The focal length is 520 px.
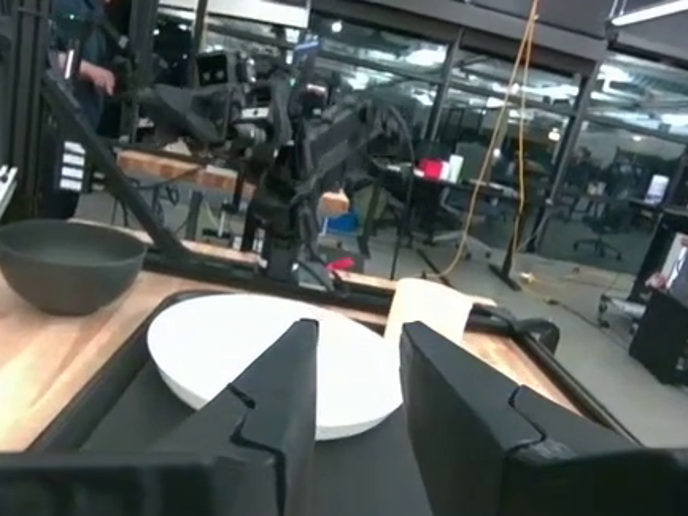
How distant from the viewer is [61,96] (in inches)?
25.18

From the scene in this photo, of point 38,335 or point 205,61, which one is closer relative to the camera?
point 38,335

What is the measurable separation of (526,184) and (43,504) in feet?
16.215

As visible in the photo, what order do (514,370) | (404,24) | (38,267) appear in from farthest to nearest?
(404,24) > (514,370) > (38,267)

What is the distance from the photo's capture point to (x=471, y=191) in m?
4.421

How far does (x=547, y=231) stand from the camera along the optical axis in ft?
15.671

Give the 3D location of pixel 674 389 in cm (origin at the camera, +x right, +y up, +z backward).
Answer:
(193.1, -77.3, -307.8)

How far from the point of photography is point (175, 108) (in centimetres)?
49.4

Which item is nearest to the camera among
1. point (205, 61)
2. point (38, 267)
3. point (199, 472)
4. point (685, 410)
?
point (199, 472)

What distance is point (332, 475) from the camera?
39.0 centimetres

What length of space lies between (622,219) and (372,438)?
4968 mm

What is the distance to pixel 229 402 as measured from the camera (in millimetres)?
70

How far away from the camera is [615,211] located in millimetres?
4714

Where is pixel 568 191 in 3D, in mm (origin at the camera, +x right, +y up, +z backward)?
(1990, 594, -4685)

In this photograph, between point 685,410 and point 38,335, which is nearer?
point 38,335

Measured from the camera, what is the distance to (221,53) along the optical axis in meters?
0.558

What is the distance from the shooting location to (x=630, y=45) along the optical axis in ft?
14.541

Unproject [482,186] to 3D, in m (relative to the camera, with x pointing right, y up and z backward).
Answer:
(1.154, 0.600, -4.397)

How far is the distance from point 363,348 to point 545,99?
452.0cm

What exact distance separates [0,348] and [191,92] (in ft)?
0.970

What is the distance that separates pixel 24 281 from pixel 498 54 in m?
4.538

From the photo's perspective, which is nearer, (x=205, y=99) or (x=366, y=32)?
(x=205, y=99)

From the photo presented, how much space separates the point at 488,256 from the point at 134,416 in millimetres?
4627
